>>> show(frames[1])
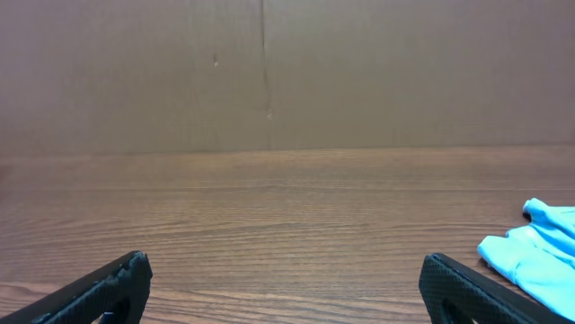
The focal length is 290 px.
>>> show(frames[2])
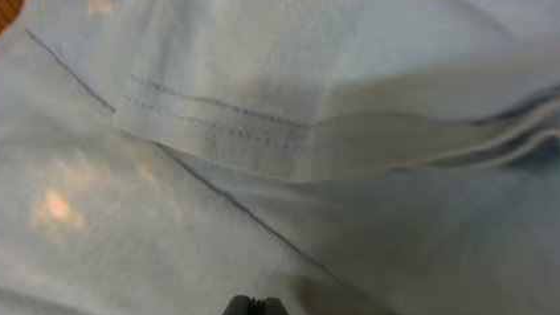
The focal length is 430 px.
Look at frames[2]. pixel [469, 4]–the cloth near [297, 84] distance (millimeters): 50
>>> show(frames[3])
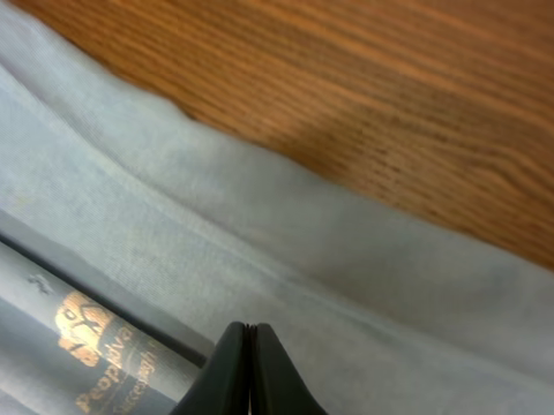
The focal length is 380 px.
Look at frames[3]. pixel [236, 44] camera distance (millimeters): 142
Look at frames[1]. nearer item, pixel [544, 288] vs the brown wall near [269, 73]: pixel [544, 288]
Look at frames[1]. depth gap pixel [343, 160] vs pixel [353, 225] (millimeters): 180
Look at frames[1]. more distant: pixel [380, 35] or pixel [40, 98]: pixel [40, 98]
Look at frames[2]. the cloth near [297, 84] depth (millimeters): 123
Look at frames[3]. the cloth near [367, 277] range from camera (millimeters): 140
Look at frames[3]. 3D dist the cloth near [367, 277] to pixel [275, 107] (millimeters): 72
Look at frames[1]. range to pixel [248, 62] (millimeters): 570
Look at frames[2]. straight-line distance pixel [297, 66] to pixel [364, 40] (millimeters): 20
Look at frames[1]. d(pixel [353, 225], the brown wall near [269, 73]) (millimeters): 339
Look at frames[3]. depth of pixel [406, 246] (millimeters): 139
